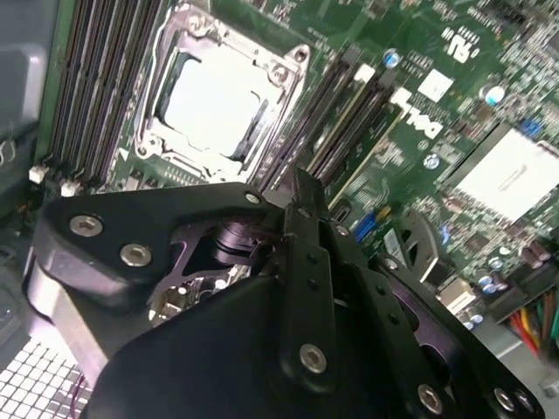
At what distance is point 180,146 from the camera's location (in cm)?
20.0

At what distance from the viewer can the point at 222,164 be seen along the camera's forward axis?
8.02 inches

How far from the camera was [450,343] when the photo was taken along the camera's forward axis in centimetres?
9.9

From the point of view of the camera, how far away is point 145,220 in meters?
0.083

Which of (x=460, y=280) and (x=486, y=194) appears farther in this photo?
(x=460, y=280)

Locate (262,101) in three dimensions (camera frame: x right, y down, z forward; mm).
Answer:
(-8, -55, 182)

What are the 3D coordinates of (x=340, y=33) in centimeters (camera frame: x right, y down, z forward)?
(3.0, -8.4, 16.7)

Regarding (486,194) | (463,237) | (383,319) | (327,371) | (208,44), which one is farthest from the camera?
(463,237)

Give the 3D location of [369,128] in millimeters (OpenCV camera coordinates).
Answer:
(47, -40, 177)

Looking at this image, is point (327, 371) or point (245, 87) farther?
point (245, 87)

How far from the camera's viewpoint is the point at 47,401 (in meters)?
0.191

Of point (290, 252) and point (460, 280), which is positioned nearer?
point (290, 252)

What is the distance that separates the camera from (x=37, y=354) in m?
0.205

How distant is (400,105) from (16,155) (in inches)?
8.68

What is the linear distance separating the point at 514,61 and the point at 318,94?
95 millimetres

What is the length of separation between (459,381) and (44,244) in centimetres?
10.4

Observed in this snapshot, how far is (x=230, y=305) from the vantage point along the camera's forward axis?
77 mm

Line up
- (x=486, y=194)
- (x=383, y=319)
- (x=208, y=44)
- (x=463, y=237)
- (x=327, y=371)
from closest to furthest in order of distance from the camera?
(x=327, y=371), (x=383, y=319), (x=208, y=44), (x=486, y=194), (x=463, y=237)

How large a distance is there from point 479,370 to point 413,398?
3.6cm

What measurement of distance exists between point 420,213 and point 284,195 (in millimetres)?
81

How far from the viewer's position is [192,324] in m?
0.068

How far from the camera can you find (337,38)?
0.168 m

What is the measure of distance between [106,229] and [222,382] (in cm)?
4.1
